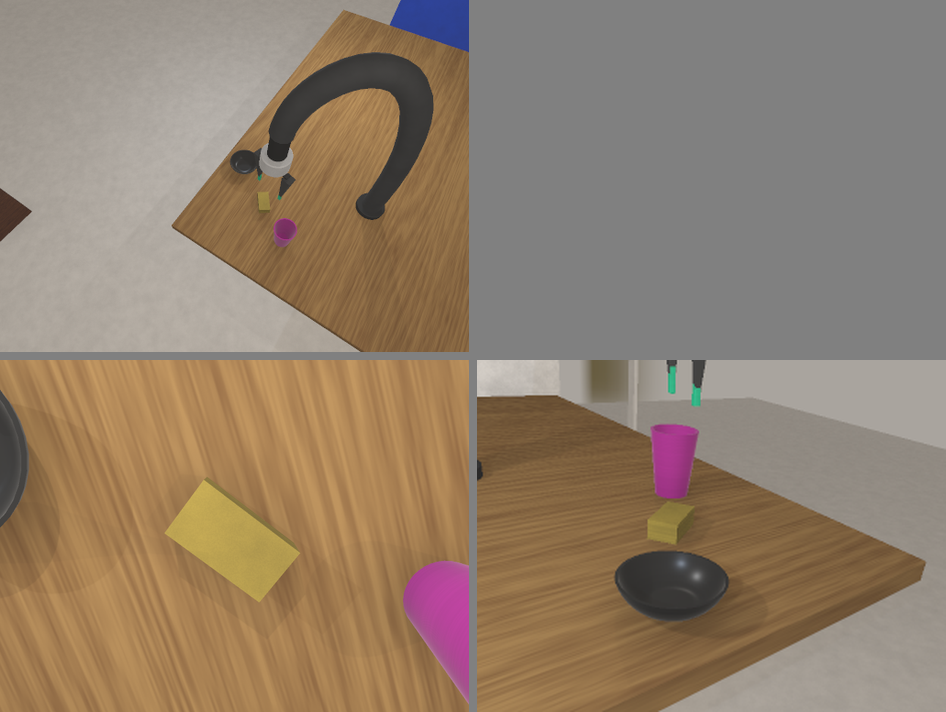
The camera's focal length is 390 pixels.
Please verify whether the lens is less than 52 centimetres from the block at <232, 540>. Return a boolean.
true

Estimate the true distance between the point at <83, 589> and the block at <232, 540>. Report lengths in centimetres.
about 10.5 centimetres

I'd like the distance from the camera to the point at <15, 379>. Report lengths in centimetres.
about 22.1 centimetres

What's the depth to the point at <344, 513> (centimetres)?
about 23.6 centimetres

